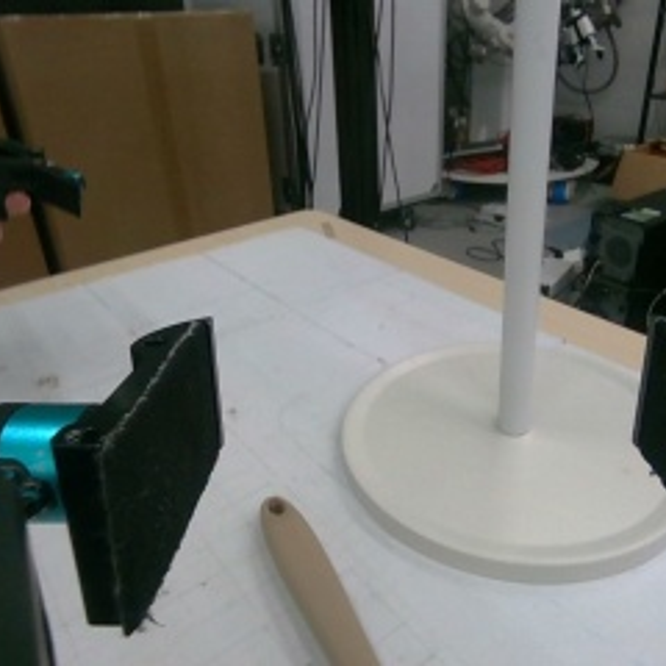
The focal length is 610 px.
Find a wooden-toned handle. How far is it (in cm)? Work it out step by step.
Location: (295, 548)
Opposite edges: (291, 596), (334, 575)
Span in the image = √((334 − 291)² + (596 − 575)²) = 48 px
Real span ≈ 2.1 cm
Depth = focal length × real span ÷ span in the image = 610 × 2.1 ÷ 48 = 26.7 cm
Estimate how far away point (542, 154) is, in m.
0.286
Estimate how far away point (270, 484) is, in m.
0.345
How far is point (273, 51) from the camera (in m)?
2.127
